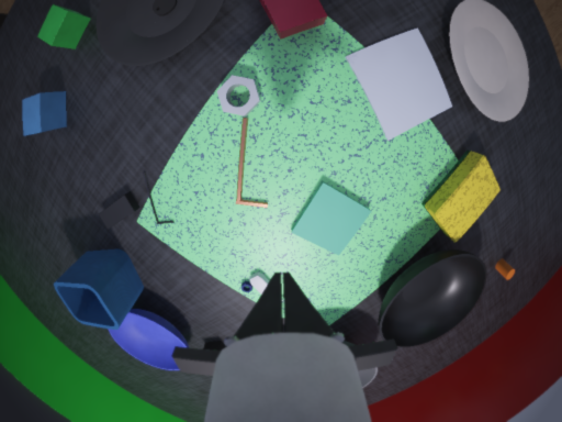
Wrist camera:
Operator: Can you see whether the tile at (330, 219) or the nut at (227, 96) is farther from the camera?
Robot: the tile
Operator: So how far away from us is the block at (119, 210) in this picture?
Robot: roughly 9.0 inches
Operator: Report the depth value at the USB stick at (259, 281).
Robot: roughly 10.5 inches
Operator: I want to know how far point (371, 287) is from the camera.
Robot: roughly 11.1 inches
Operator: For this image, determine the depth of the hex key at (242, 169).
Robot: roughly 8.7 inches
